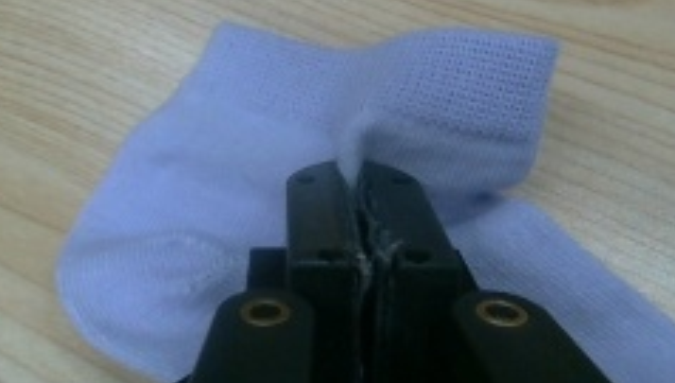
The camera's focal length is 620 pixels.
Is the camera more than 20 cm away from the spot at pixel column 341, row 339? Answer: Nope
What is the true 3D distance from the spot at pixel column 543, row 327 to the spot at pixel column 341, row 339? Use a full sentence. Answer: The Euclidean distance from the spot at pixel column 543, row 327 to the spot at pixel column 341, row 339 measures 2.3 cm.
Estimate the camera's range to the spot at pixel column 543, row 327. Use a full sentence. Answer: The z-distance from the camera to the spot at pixel column 543, row 327 is 6.9 cm.
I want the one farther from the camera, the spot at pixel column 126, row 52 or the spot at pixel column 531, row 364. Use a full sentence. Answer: Ranking the spot at pixel column 126, row 52 and the spot at pixel column 531, row 364 by depth, the farther comes out as the spot at pixel column 126, row 52.
